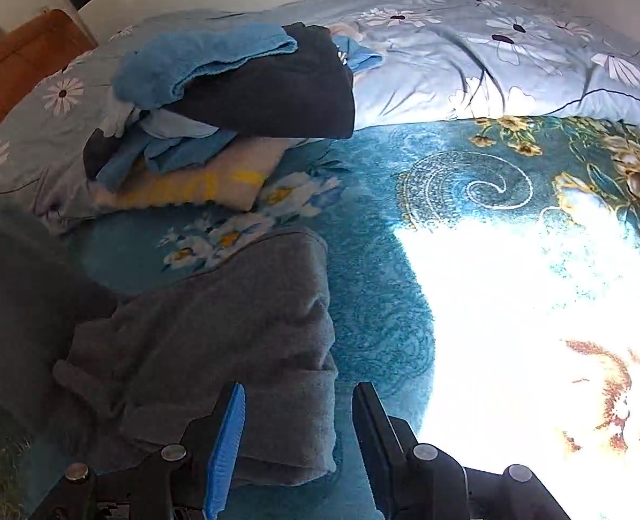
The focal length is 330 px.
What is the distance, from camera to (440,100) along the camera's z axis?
365 mm

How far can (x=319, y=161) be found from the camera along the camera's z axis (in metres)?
0.378

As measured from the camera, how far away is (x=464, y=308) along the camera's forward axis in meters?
0.233

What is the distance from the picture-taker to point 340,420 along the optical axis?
0.206 m

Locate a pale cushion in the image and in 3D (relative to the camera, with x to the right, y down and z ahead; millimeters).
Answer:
(190, 185), at (-147, -90, 354)

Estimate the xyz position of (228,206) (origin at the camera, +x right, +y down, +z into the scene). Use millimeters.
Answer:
(-100, -61, 352)

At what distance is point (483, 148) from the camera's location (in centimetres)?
33.0

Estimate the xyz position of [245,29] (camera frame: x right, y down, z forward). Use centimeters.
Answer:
(-8.9, -31.2, 34.8)

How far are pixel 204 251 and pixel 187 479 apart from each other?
0.313m

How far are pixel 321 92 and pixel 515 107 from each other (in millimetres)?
251

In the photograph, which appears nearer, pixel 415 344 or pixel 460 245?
pixel 415 344

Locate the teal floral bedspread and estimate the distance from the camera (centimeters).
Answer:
[378,271], 27.2 centimeters

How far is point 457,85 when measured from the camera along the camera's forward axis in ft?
1.193

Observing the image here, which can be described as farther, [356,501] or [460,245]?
[460,245]

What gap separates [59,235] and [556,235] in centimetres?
76.7

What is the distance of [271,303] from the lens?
21.8cm

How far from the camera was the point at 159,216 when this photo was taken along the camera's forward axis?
1.374ft

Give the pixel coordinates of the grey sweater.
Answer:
(212, 324)

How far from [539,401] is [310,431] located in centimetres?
15.9

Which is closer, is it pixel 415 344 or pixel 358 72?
pixel 415 344
